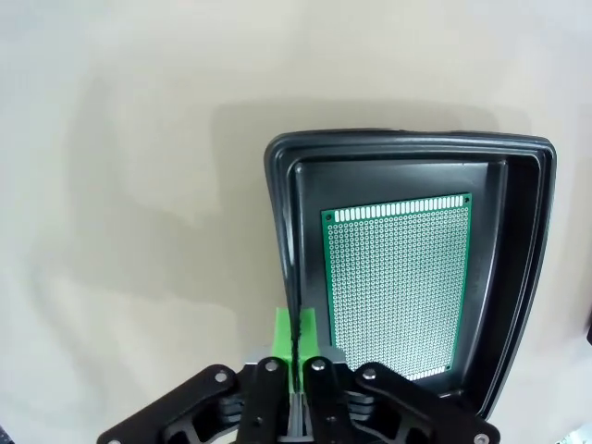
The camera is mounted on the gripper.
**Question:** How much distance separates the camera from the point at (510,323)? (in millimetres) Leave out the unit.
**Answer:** 160

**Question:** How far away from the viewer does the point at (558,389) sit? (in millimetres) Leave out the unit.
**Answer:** 225

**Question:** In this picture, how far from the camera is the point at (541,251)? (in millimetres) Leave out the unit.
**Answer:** 142

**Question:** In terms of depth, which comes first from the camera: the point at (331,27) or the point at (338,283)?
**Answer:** point at (331,27)

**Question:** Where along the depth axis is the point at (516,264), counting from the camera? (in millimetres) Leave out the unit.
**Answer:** 155

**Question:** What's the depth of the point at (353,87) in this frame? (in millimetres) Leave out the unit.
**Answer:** 141

